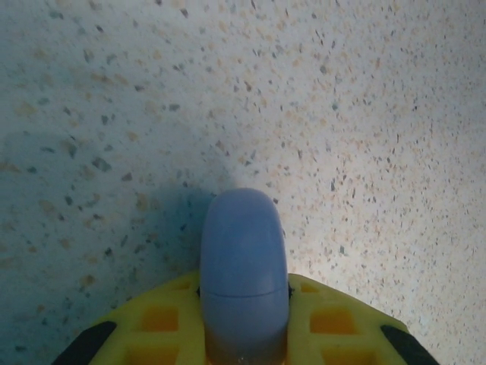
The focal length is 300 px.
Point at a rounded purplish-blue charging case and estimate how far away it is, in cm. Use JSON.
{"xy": [243, 266], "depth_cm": 6.4}
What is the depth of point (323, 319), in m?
0.072
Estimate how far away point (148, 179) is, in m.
0.090
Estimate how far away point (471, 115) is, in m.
0.223
